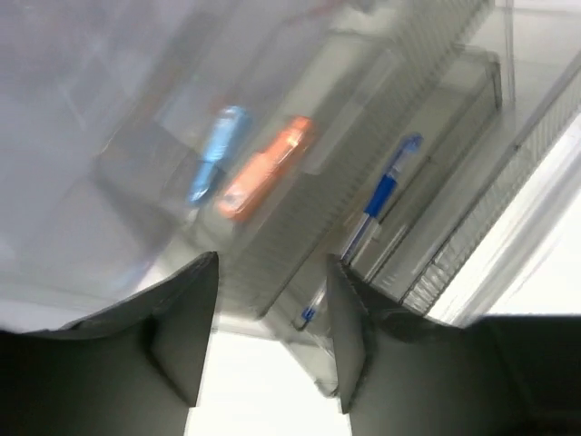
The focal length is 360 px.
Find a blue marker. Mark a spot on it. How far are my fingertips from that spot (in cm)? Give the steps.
Where the fingertips would meet: pixel (270, 261), depth ≈ 14.9 cm
Blue marker: pixel (232, 123), depth ≈ 27.4 cm
Ahead = object depth − fingertip depth = 27.4 − 14.9 = 12.5 cm
Right of the fingertips ≈ -3.4 cm
Down from the fingertips ≈ -9.2 cm
Total distance = √(ahead² + right² + down²) = √(12.5² + (-3.4)² + (-9.2)²) = 15.9 cm
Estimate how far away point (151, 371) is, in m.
0.074
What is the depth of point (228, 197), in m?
0.246
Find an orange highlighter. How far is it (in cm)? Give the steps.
Position in the image: (255, 181)
Edge pixels: (225, 216), (309, 118)
Span in pixels = √((309 − 225)² + (216 − 118)²) = 129 px
Real span ≈ 8.7 cm
Depth = focal length × real span / span in pixels = 360 × 8.7 / 129 = 24.3 cm
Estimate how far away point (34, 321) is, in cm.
42.6
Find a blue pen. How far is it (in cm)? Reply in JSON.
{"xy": [410, 144], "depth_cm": 24.8}
